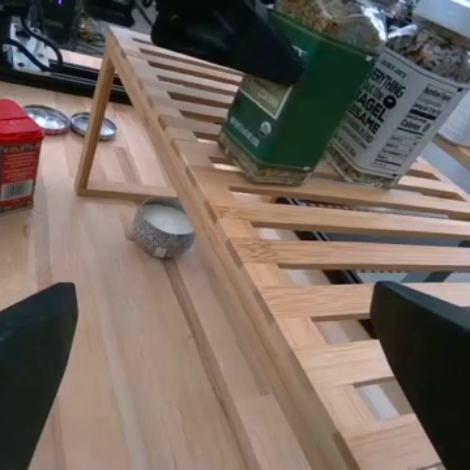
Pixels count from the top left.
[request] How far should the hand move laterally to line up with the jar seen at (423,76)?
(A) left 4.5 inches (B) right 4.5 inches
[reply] B
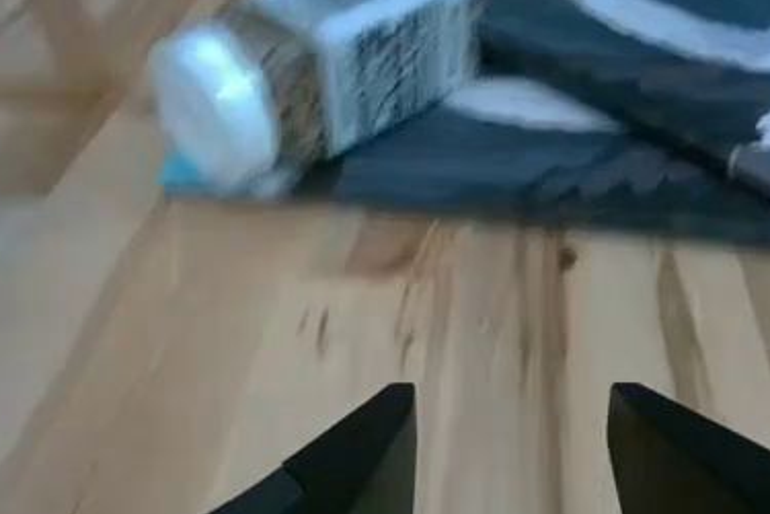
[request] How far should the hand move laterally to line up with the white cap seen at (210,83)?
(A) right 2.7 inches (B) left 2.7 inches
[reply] B
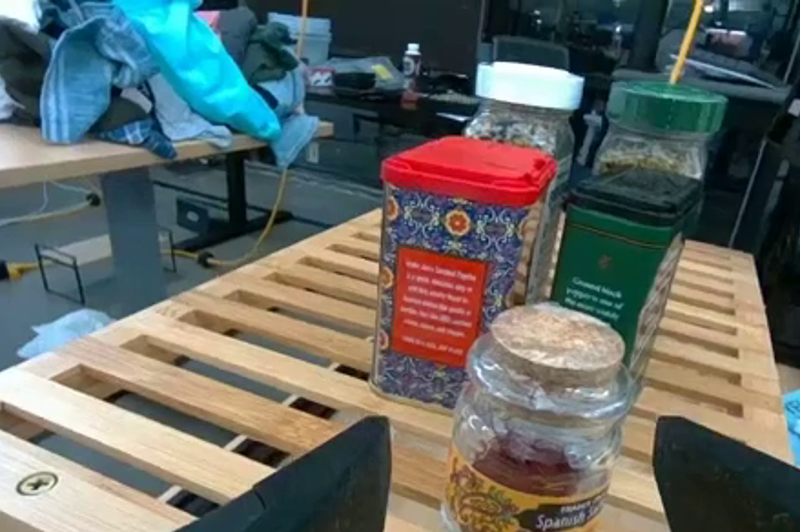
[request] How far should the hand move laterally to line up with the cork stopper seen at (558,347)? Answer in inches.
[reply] right 0.5 inches
